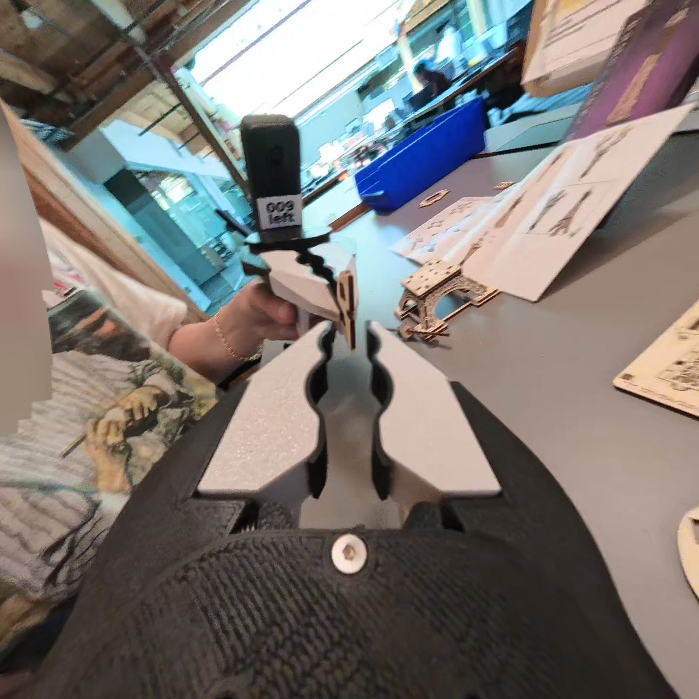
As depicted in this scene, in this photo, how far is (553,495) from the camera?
6.2 centimetres

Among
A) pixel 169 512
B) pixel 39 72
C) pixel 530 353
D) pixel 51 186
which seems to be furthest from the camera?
pixel 39 72

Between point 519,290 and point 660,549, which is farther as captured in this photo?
point 519,290

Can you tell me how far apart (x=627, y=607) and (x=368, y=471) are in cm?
13.3

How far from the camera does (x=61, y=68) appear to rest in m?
3.63

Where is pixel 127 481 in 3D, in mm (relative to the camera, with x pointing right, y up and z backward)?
(-185, -110, -245)

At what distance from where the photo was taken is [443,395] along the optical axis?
3.48 inches

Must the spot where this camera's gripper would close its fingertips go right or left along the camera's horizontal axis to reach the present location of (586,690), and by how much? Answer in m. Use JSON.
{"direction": "right", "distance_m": 0.030}

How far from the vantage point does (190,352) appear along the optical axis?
337mm

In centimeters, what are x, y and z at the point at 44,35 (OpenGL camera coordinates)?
(-331.4, 342.1, -319.1)

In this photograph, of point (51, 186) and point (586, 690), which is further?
point (51, 186)

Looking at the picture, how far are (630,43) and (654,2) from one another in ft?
0.14

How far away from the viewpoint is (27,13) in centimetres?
281.3

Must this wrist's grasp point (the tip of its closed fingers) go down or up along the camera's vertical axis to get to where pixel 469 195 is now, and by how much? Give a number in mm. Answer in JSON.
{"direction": "up", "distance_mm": 259}

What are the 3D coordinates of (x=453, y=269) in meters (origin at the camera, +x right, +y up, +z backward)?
(0.099, 0.076, -0.280)

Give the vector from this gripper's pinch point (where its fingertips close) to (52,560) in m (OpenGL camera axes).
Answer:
(-0.188, -0.149, -0.033)

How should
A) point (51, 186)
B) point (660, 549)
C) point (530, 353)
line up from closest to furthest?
point (660, 549) → point (530, 353) → point (51, 186)

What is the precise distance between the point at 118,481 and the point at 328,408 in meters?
0.18

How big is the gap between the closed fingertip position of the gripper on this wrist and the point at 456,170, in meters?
0.73

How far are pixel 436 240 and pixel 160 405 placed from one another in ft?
1.32

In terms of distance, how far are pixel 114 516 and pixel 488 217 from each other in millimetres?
455

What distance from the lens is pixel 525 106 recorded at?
12.900 ft

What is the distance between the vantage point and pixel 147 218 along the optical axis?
15.694ft

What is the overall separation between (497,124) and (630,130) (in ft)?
14.09

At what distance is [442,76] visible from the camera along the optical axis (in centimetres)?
359.5

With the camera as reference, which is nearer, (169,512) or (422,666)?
(422,666)

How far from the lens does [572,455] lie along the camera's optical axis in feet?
0.49
